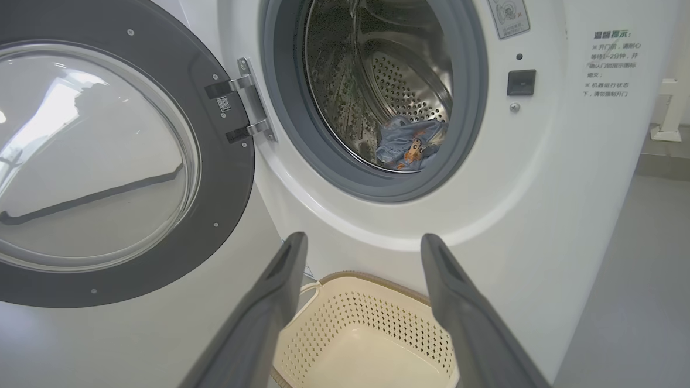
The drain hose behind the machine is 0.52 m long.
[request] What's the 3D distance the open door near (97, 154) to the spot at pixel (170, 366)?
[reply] Approximately 19.4 in.
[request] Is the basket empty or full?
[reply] The part of the basket in view looks empty.
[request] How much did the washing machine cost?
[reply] I can't tell the machine's price from the photo.
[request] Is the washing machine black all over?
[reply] No, its body is white.
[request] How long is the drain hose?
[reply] 0.52 m
